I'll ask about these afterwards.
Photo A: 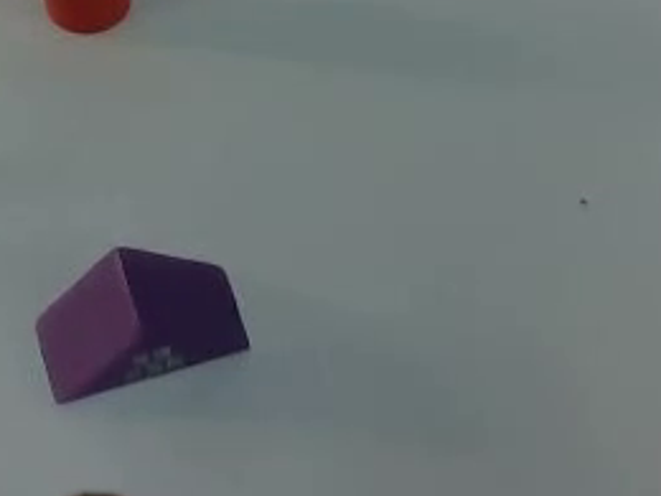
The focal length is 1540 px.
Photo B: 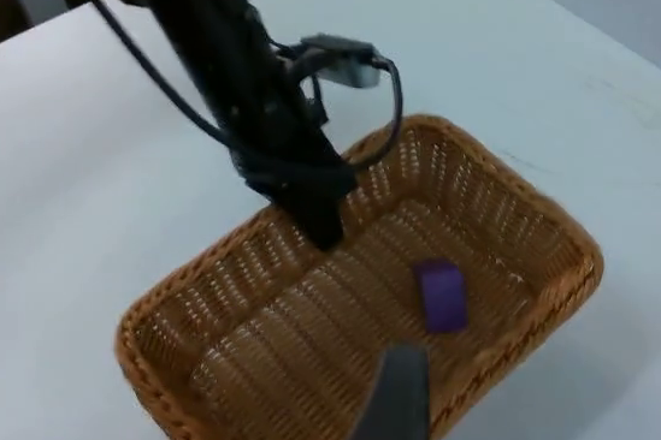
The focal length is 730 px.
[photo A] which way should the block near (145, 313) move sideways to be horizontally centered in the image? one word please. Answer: right
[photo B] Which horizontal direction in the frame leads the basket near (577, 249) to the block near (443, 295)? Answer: left
